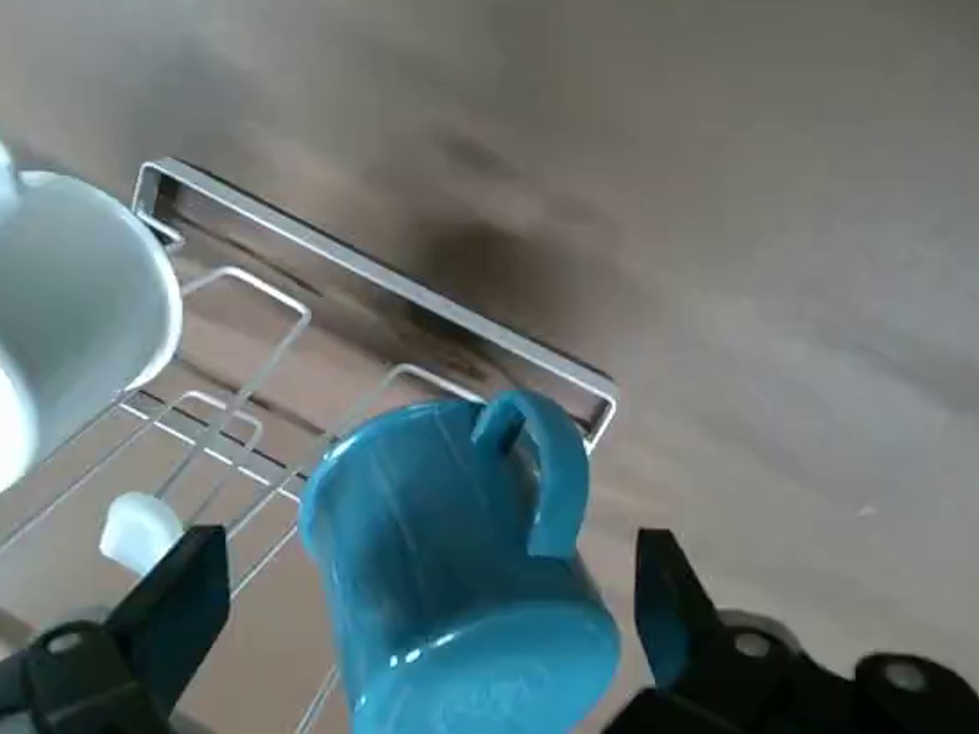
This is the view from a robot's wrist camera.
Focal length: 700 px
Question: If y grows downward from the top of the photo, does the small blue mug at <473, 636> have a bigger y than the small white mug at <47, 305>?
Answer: Yes

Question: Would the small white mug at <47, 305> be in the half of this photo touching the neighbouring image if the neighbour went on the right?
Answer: No

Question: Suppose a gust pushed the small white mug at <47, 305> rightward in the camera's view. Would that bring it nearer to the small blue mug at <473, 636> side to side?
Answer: Yes

